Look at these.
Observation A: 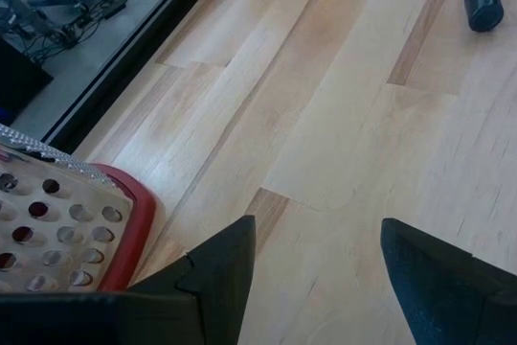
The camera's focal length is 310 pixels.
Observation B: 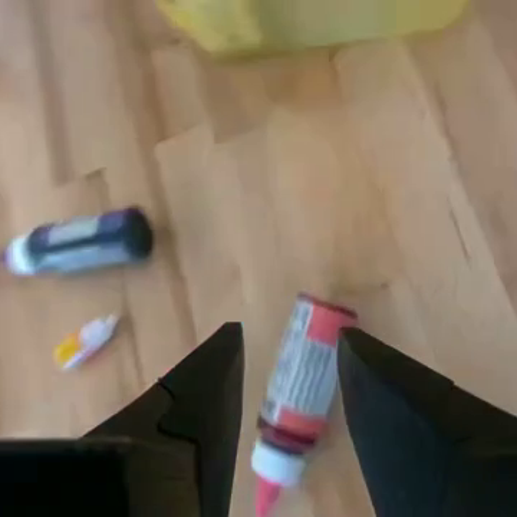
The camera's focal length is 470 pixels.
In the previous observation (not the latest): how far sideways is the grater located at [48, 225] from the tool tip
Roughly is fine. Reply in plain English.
Looks like 5 inches to the left.
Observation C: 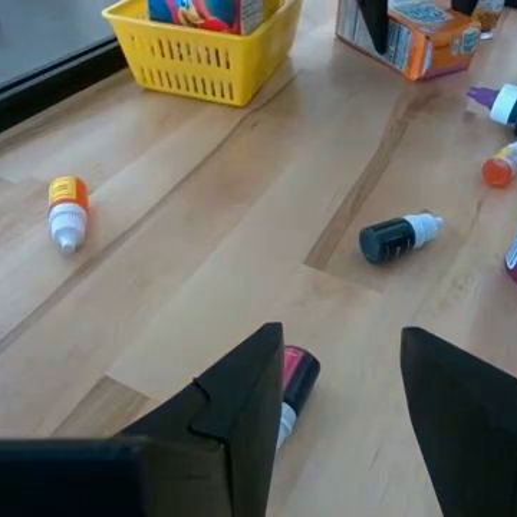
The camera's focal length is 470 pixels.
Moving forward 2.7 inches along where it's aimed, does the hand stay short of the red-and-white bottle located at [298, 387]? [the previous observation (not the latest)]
yes
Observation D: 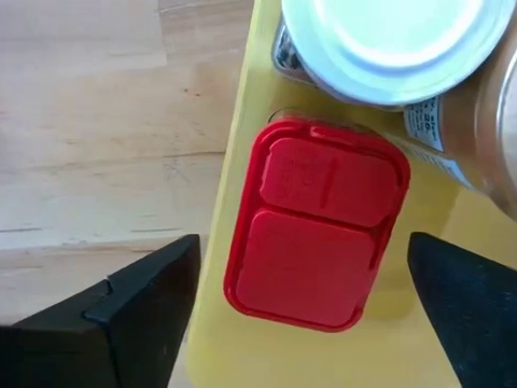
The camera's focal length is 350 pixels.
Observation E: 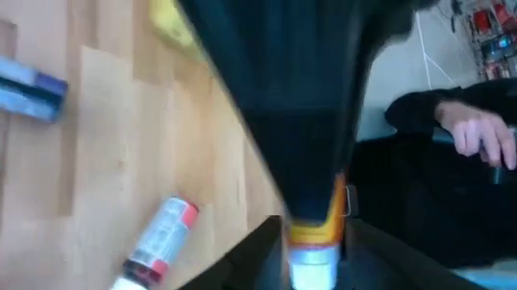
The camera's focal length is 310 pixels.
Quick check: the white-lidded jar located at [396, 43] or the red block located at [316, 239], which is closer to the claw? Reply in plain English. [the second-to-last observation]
The red block is nearest.
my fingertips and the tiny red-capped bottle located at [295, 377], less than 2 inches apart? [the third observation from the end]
no
